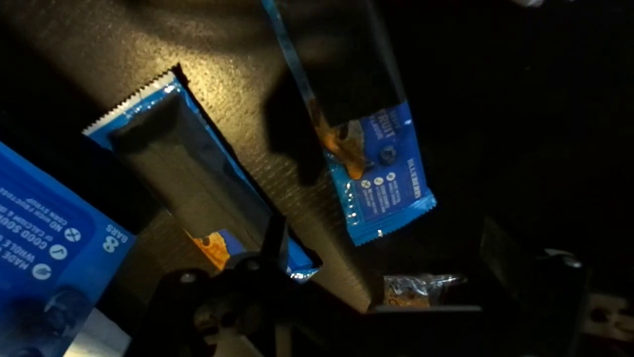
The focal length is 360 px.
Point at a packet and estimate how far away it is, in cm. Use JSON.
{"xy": [370, 144], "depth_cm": 17.4}
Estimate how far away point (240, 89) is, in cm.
16.4
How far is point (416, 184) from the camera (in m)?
0.187
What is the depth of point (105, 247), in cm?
18.0
